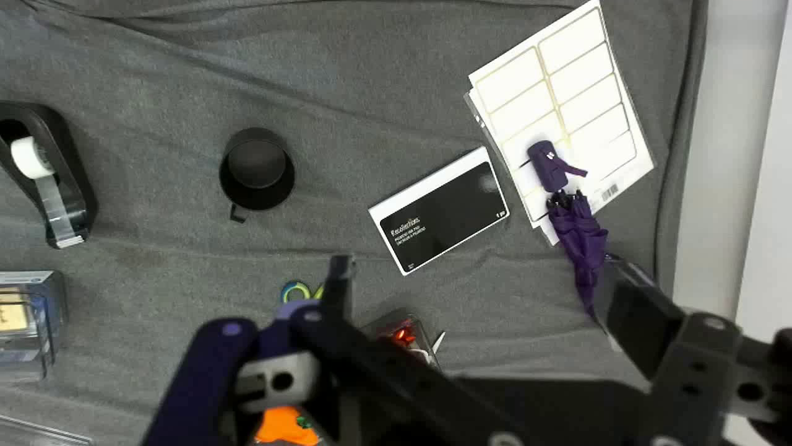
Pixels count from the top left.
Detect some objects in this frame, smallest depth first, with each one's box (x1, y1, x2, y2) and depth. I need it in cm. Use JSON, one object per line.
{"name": "black tape dispenser", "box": [0, 101, 98, 249], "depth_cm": 47.8}
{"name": "clear plastic box", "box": [0, 271, 67, 382], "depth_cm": 52.9}
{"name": "black mug", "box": [219, 128, 295, 223], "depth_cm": 58.3}
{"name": "scissors", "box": [280, 281, 324, 304], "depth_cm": 67.0}
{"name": "purple umbrella", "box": [548, 191, 608, 318], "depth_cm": 72.4}

